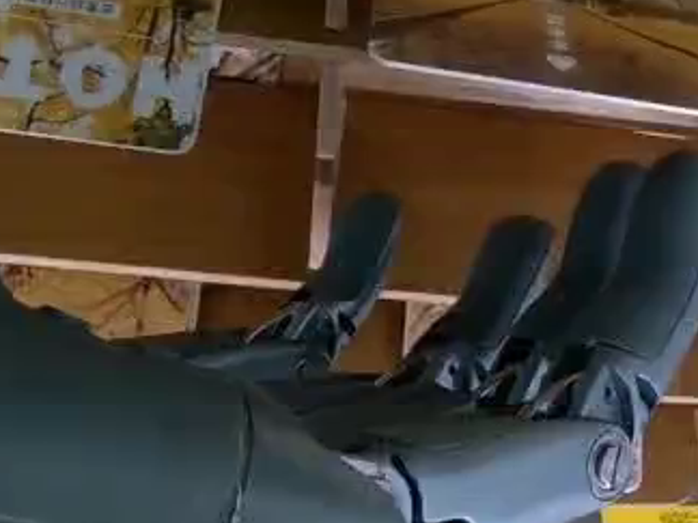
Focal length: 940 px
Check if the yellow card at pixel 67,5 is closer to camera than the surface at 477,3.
No.
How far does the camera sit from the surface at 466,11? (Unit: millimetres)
It's about 137 millimetres away.
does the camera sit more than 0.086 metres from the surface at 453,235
Yes.
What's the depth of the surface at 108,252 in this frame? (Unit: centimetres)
Around 19.5 centimetres.
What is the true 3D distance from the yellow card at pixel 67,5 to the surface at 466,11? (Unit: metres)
Around 0.067 metres.
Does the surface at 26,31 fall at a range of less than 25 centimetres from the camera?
Yes.
